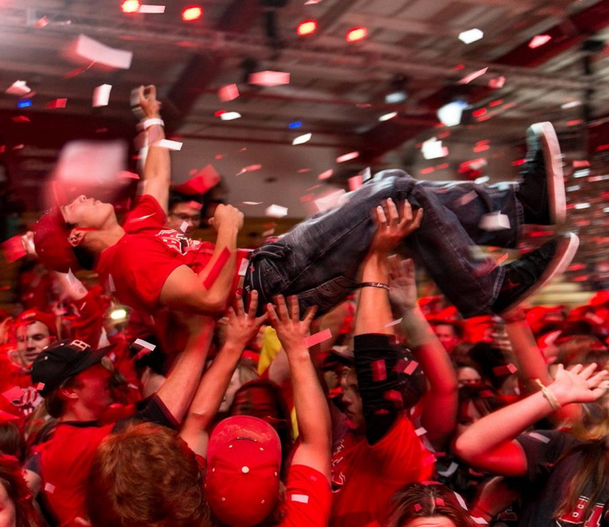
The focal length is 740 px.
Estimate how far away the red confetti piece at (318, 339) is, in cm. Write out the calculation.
Edges: (305, 343), (331, 332)
Actual size: about 8.7 cm
Size in the image = sqrt((331 - 305)^2 + (343 - 332)^2) = 28 px
Distance from the camera = focal length * actual size / size in the image = 740 * 8.7 / 28 = 229.9 cm
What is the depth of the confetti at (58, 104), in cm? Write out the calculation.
Edges: (48, 103), (66, 103)
Actual size: about 16.2 cm
Size in the image = 66 - 48 = 18 px
Distance from the camera = focal length * actual size / size in the image = 740 * 16.2 / 18 = 666.0 cm
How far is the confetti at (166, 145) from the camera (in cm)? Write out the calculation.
Edges: (155, 142), (181, 147)
Actual size: about 9.6 cm
Size in the image = sqrt((181 - 155)^2 + (147 - 142)^2) = 26 px
Distance from the camera = focal length * actual size / size in the image = 740 * 9.6 / 26 = 273.2 cm
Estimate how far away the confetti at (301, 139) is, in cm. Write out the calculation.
Edges: (291, 143), (311, 135)
Actual size: about 23.2 cm
Size in the image = sqrt((311 - 291)^2 + (143 - 135)^2) = 22 px
Distance from the camera = focal length * actual size / size in the image = 740 * 23.2 / 22 = 780.4 cm
